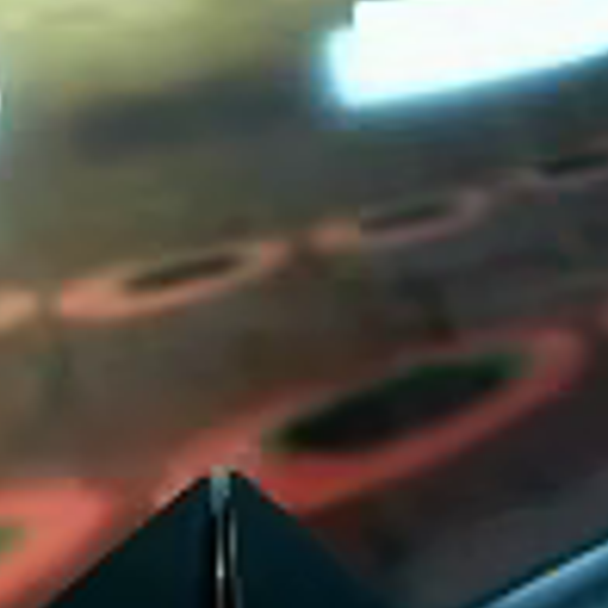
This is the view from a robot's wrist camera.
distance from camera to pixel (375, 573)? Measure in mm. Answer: About 570 mm.
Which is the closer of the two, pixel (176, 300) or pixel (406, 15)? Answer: pixel (176, 300)
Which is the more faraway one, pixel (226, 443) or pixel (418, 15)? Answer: Pixel (418, 15), I'd say.
